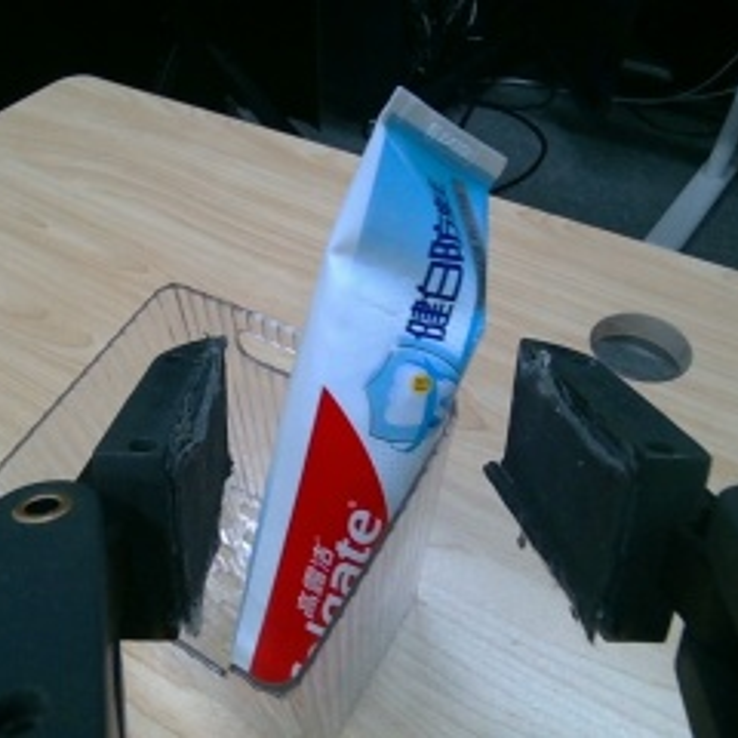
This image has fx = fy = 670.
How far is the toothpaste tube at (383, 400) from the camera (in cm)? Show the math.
Real span ≈ 4.2 cm
Edges: (294, 376), (446, 418)
Span in pixels = sqrt((446 - 294)^2 + (418 - 376)^2) = 158 px
Distance = focal length * real span / span in pixels = 670 * 4.2 / 158 = 17.8 cm
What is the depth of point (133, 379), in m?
0.228
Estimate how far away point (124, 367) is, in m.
0.223
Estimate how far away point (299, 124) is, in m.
1.521
